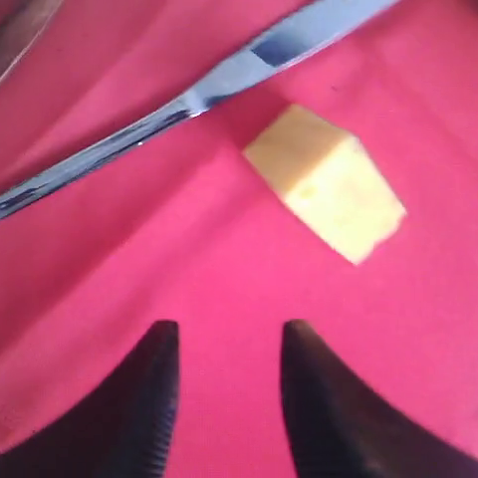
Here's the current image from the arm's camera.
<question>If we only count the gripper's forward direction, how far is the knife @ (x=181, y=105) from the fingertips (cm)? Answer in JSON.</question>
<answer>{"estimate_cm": 11.5}</answer>
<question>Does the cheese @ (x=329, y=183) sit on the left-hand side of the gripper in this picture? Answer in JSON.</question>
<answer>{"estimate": false}</answer>
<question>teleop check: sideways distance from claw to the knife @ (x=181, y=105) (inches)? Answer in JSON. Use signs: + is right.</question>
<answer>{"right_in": -0.8}</answer>
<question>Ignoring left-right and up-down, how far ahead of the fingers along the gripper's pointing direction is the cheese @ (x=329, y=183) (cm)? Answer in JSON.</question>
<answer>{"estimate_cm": 7.2}</answer>
